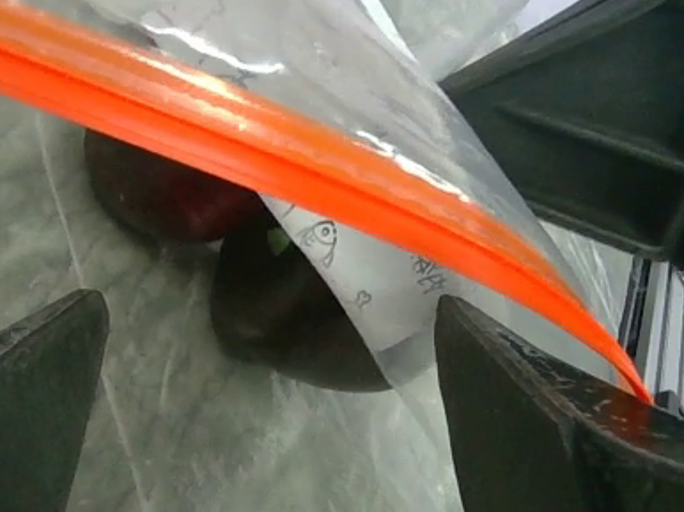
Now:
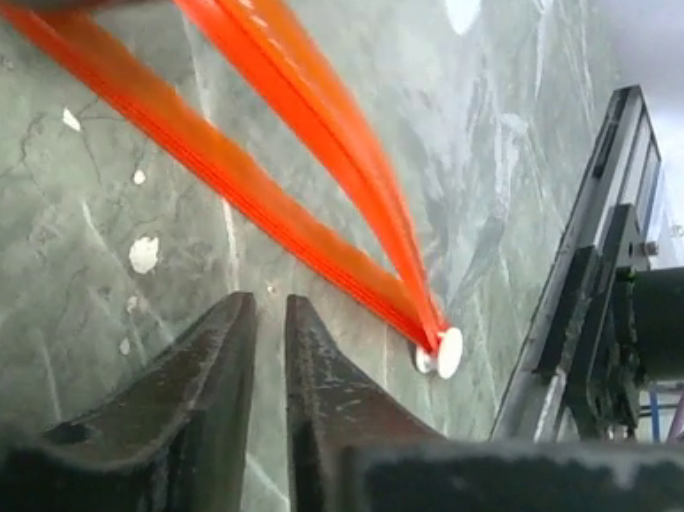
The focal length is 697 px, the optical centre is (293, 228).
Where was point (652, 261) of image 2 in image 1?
out of view
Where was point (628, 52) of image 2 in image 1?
hidden
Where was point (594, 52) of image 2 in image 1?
hidden
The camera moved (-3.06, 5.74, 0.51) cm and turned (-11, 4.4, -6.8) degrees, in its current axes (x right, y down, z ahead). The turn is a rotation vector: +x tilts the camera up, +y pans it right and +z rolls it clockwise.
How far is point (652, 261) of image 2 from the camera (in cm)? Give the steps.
In image 1: out of view, so can't triangulate
Depth ≈ 47.8 cm
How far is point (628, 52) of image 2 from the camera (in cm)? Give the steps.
In image 1: hidden, so can't triangulate
Depth ≈ 59.9 cm
